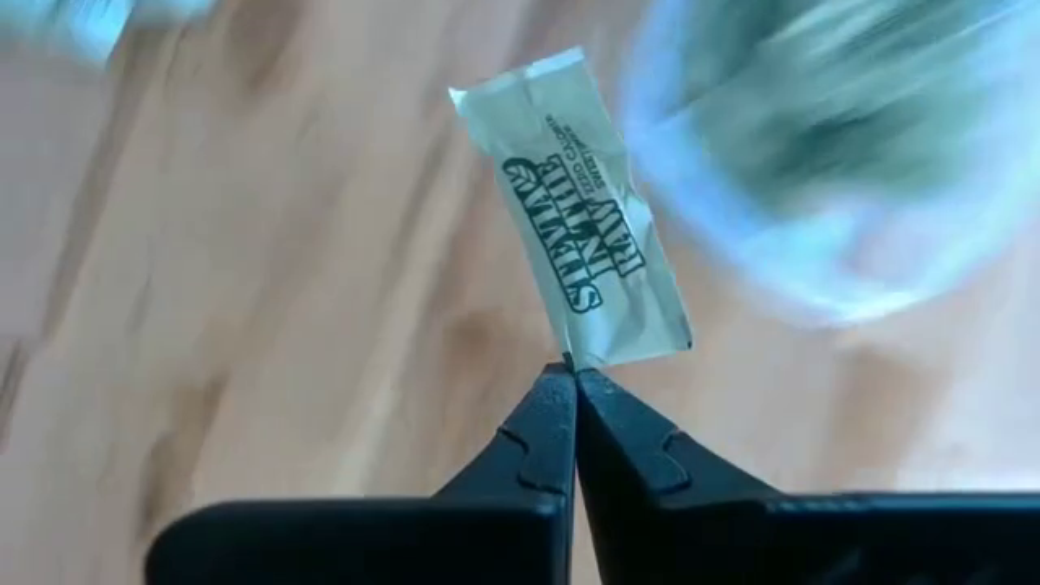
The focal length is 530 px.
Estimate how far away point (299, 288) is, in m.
0.145
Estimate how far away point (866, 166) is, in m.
0.169
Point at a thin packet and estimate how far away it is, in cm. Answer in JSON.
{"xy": [532, 112], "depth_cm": 10.3}
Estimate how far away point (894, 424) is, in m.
0.173
